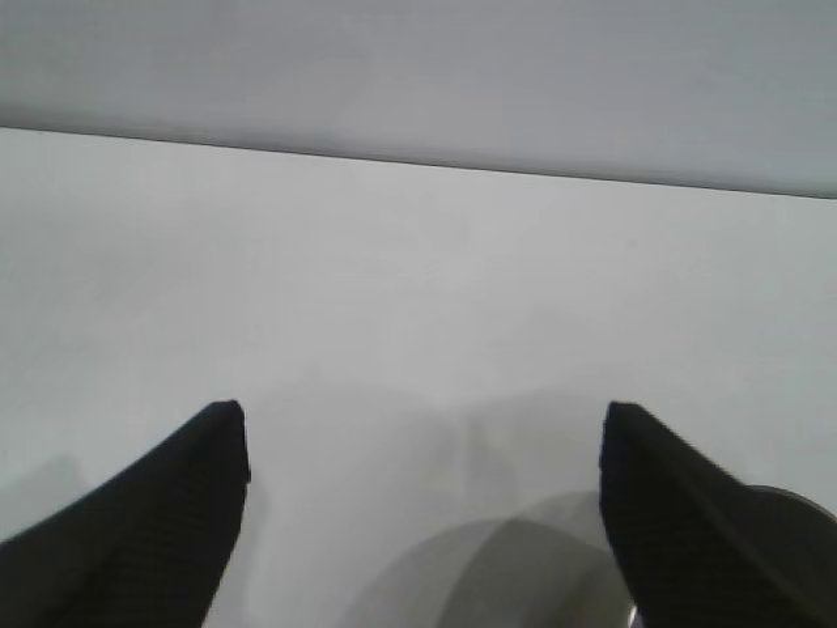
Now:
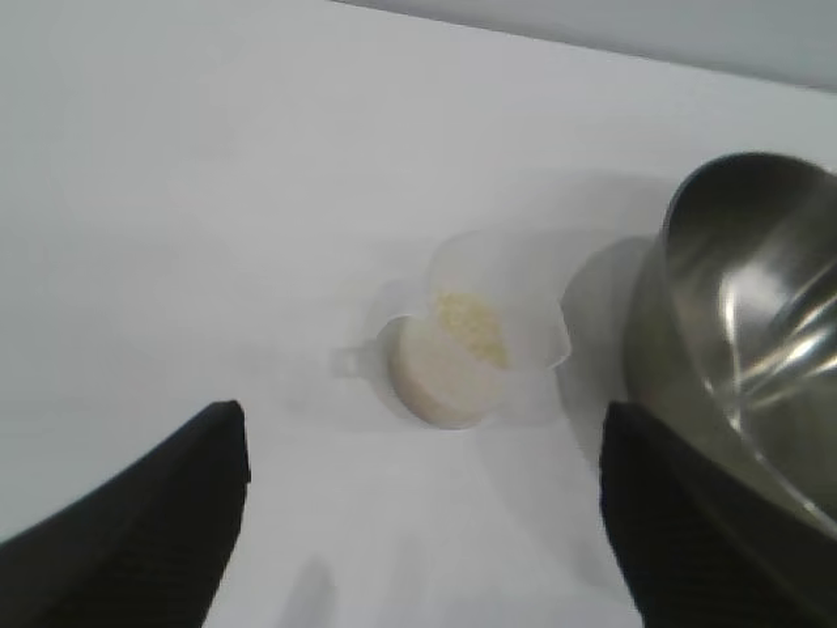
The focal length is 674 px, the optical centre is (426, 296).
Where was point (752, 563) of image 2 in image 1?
on the gripper
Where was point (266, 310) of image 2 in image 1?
out of view
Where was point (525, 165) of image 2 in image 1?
[354, 369]
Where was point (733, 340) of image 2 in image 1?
out of view
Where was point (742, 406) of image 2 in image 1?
out of view
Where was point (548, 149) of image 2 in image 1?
[387, 324]
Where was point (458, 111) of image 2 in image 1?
[245, 282]
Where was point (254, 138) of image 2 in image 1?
out of view
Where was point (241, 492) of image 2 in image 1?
on the gripper
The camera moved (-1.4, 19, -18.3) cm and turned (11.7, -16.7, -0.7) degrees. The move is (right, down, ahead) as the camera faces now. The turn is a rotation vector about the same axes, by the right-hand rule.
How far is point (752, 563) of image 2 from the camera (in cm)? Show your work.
Same point in image 1: it moves with the camera, so can't triangulate
Depth ≈ 7.4 cm
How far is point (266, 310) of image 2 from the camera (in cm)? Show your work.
Same point in image 1: out of view, so can't triangulate
Depth ≈ 34.1 cm
